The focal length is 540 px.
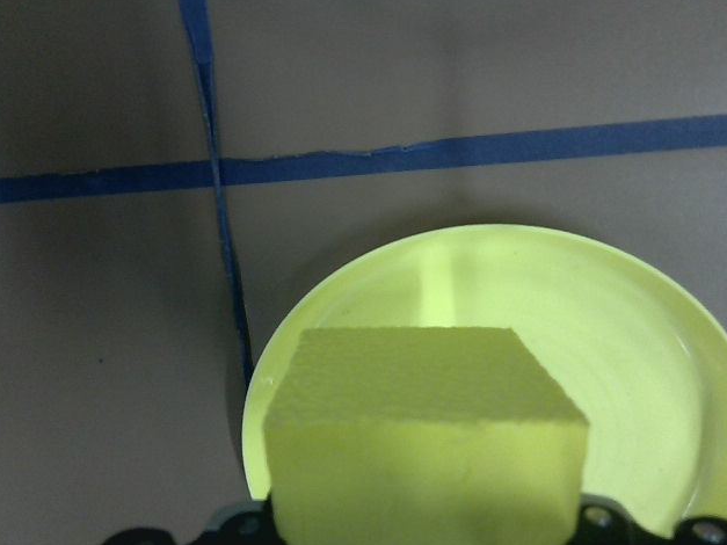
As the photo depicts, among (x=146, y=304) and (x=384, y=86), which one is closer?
(x=384, y=86)

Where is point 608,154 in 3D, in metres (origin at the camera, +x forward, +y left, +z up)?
(0.193, -0.089, 0.043)

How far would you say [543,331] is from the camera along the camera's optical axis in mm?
210

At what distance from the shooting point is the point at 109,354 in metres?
0.242

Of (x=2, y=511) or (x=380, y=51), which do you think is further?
(x=2, y=511)

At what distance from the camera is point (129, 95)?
0.675ft

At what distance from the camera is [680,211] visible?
0.640 feet

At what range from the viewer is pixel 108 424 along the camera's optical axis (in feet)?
0.829

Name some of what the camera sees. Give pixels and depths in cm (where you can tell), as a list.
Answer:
- yellow foam block [423,434]
- yellow plate [645,341]: 20.5 cm

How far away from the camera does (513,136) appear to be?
19.1cm

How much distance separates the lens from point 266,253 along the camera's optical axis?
0.218 m

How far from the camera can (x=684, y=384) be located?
0.207m

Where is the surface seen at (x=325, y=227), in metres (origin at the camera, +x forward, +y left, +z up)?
(0.212, 0.015, 0.018)

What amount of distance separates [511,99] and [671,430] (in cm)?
14.7

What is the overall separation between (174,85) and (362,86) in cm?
7.2

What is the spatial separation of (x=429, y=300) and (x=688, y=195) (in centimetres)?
10.2

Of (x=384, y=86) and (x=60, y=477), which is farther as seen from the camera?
(x=60, y=477)

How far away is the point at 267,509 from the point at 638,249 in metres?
0.162
